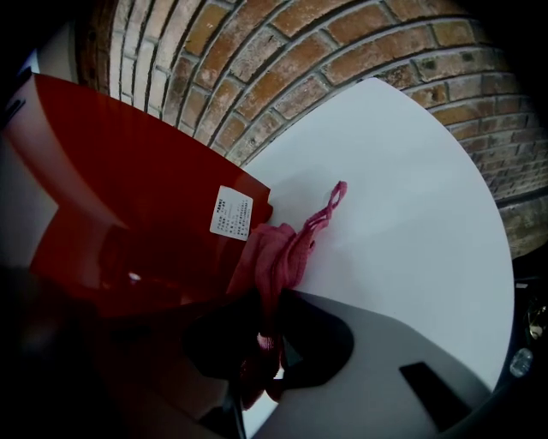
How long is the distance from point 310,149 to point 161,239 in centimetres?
22.1

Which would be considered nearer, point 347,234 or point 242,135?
point 347,234

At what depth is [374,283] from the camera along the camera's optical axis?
0.073 meters

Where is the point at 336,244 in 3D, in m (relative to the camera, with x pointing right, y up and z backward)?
(0.058, -0.019, -0.107)

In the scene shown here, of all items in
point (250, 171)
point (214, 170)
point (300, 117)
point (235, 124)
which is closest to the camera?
point (214, 170)

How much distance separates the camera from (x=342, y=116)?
0.504 feet

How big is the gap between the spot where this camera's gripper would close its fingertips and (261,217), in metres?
0.071

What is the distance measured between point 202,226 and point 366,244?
0.132 metres

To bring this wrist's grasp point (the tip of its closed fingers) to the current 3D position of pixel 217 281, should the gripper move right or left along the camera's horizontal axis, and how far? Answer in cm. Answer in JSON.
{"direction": "left", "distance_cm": 4.1}

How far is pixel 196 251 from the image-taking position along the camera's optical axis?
9.3 centimetres

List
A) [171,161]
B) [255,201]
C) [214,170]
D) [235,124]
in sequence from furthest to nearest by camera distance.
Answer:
[235,124] → [255,201] → [214,170] → [171,161]

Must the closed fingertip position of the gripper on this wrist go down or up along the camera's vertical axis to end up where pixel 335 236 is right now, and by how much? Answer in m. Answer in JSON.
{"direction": "up", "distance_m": 0.041}

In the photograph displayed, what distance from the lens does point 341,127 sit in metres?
0.150

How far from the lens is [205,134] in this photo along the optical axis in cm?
30.1

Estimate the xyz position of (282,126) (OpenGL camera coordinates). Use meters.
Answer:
(0.025, 0.224, -0.259)

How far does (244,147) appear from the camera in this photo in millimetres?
331

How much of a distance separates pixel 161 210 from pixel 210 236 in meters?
0.044

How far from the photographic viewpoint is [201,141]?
0.324 metres

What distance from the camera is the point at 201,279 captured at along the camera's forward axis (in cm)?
9.1

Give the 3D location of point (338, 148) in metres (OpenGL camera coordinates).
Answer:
(0.086, 0.096, -0.143)

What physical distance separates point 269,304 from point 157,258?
95 millimetres

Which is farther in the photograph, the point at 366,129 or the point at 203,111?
the point at 203,111

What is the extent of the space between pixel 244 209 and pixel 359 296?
126mm

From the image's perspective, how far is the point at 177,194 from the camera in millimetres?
89

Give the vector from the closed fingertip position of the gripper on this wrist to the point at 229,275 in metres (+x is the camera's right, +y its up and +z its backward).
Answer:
(-0.032, 0.005, -0.003)

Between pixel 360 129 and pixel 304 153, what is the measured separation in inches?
3.61
